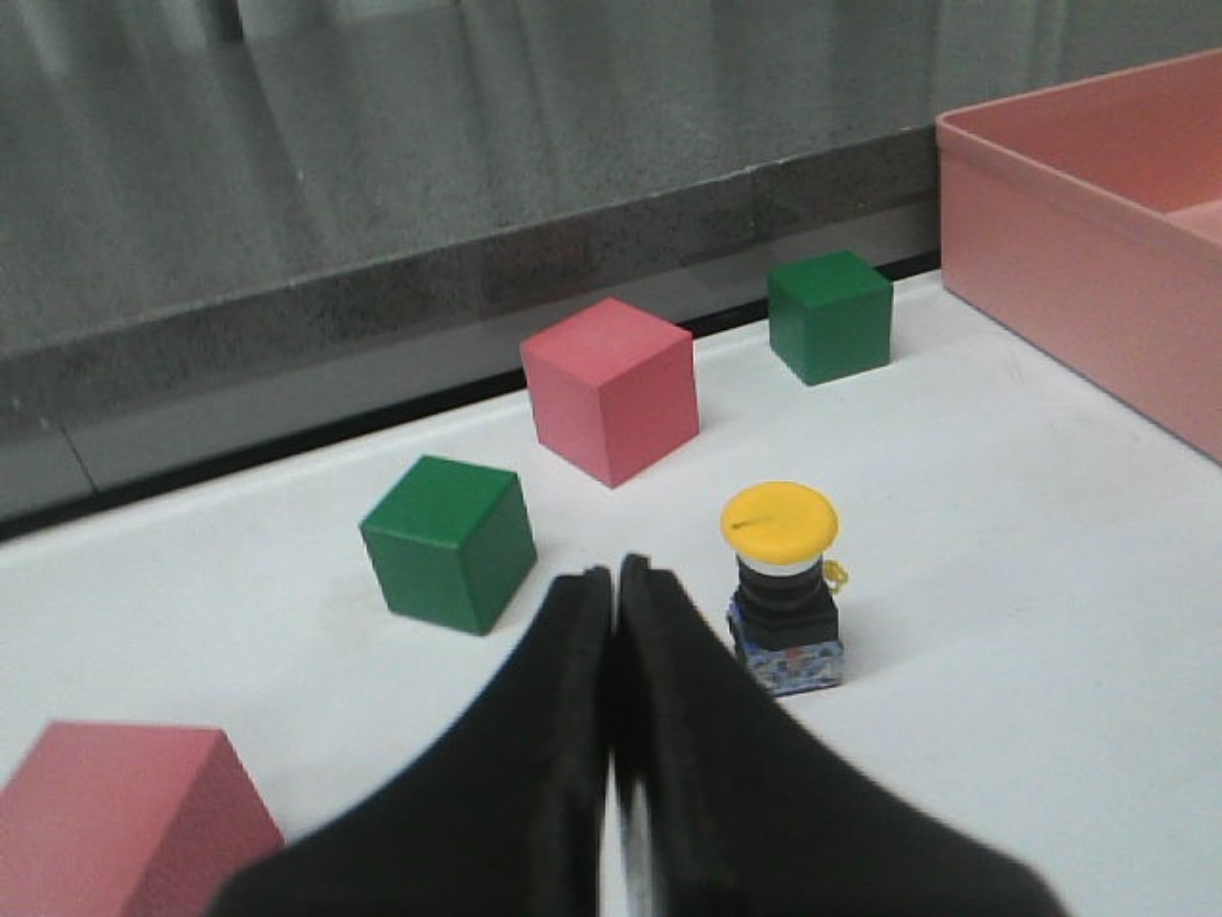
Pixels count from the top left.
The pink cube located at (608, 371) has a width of 3.5 inches.
